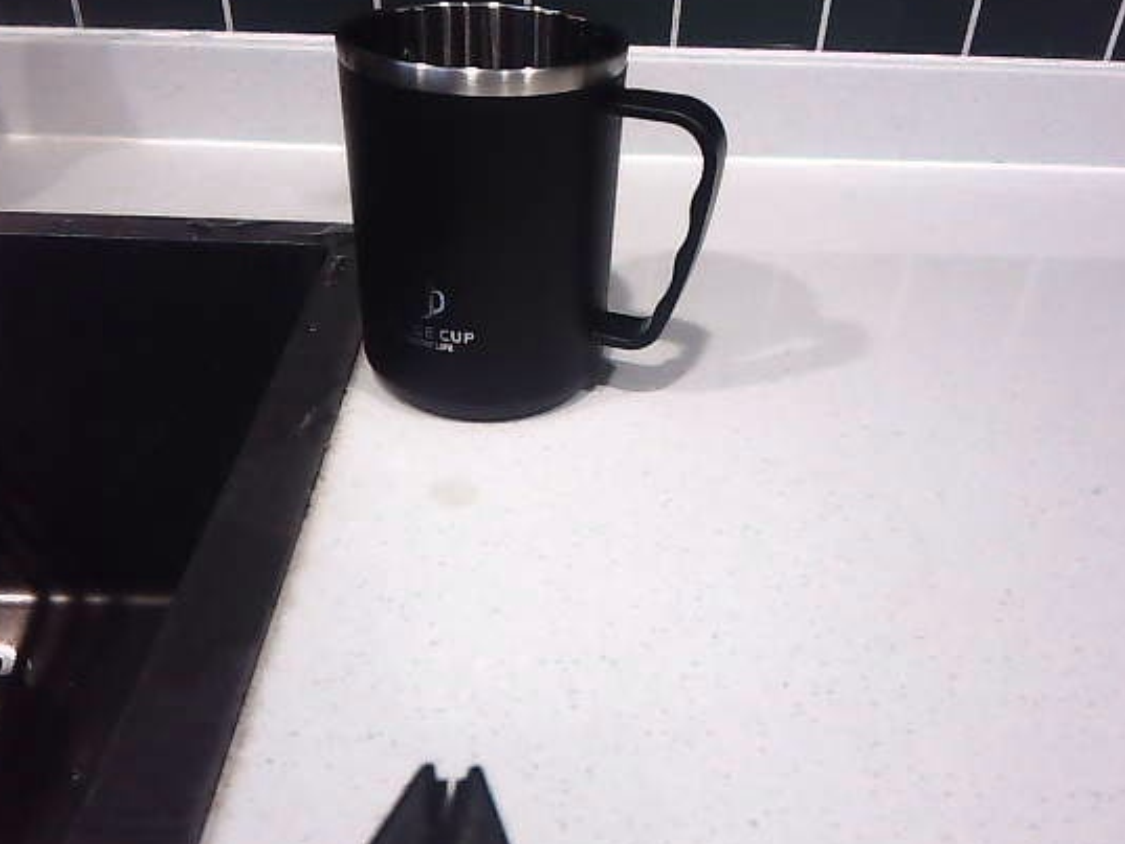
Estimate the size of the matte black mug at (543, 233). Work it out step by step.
Actual span ~ 12.7 cm
Opposite edges: (522, 6), (560, 400)
Span in the image = sqrt((560 - 522)**2 + (400 - 6)**2) = 396 px
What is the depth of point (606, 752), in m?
0.21
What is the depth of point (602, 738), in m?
0.21
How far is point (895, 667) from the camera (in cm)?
23.0
